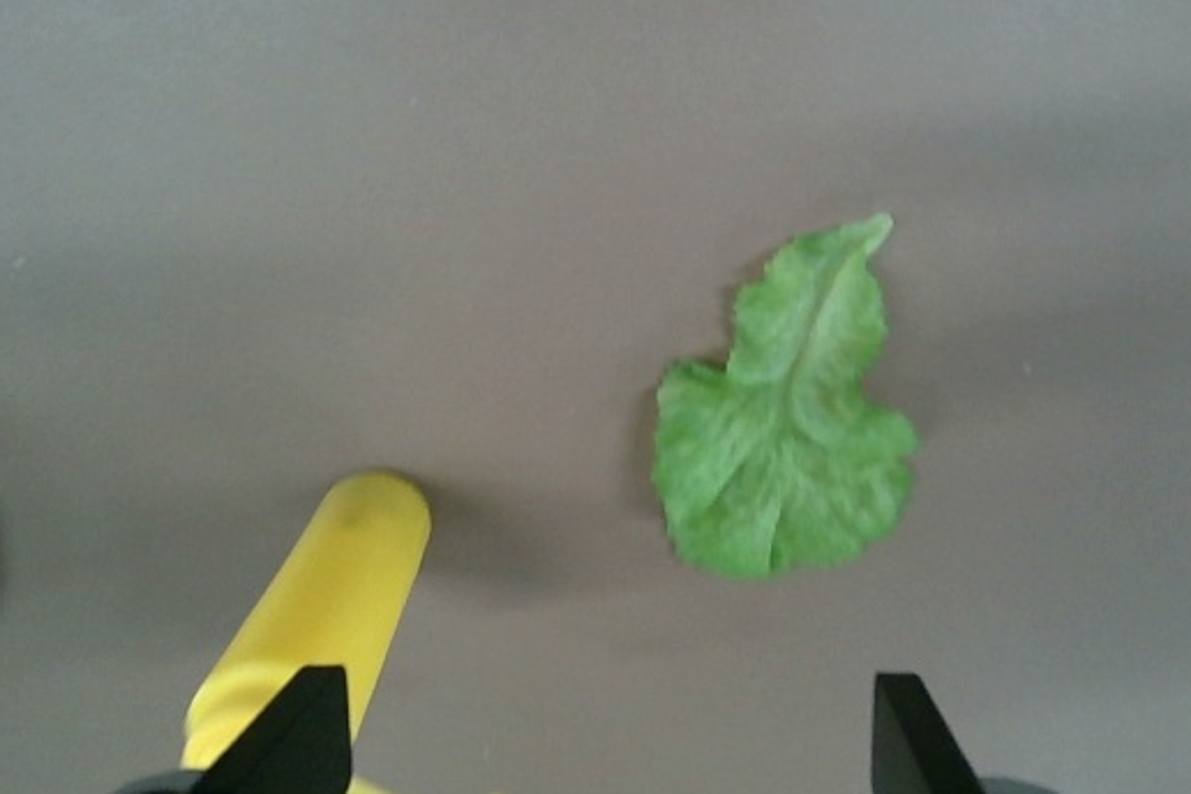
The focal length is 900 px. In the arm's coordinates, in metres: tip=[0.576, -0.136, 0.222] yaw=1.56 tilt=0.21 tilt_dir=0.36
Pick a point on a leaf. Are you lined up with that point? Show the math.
Leaf: pixel (781, 472)
Going straight down, the gripper lands at: (604, 347)
Offset right in the picture ≈ 0.075 m
Offset up in the picture ≈ -0.056 m
Picture right, in the arm's axes = (cos(yaw), sin(yaw)) = (cos(1.56), sin(1.56)) = (0.011, 1.000)
Picture up, in the arm's axes = (-sin(yaw), cos(yaw)) = (-1.000, 0.011)
Move = offset right × picture right + offset up × picture up = 0.075 × (0.011, 1.000) + (-0.056) × (-1.000, 0.011) = (0.057, 0.074) m
New position = tip + move = (0.576, -0.136) + (0.057, 0.074) = (0.633, -0.062) m
Length of the move = √(0.057² + 0.074²) = 0.093 m
Lined up (within 0.02 m)? 0.093 ≥ 0.02, so no
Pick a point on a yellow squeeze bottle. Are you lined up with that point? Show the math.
Yellow squeeze bottle: pixel (331, 610)
Going straight down, the gripper lands at: (604, 347)
Offset right in the picture ≈ -0.092 m
Offset up in the picture ≈ -0.057 m
Picture right, in the arm's axes = (cos(yaw), sin(yaw)) = (cos(1.56), sin(1.56)) = (0.011, 1.000)
Picture up, in the arm's axes = (-sin(yaw), cos(yaw)) = (-1.000, 0.011)
Move = offset right × picture right + offset up × picture up = -0.092 × (0.011, 1.000) + (-0.057) × (-1.000, 0.011) = (0.056, -0.093) m
New position = tip + move = (0.576, -0.136) + (0.056, -0.093) = (0.632, -0.229) m
Length of the move = √(0.056² + (-0.093)²) = 0.109 m
Lined up (within 0.02 m)? 0.109 ≥ 0.02, so no
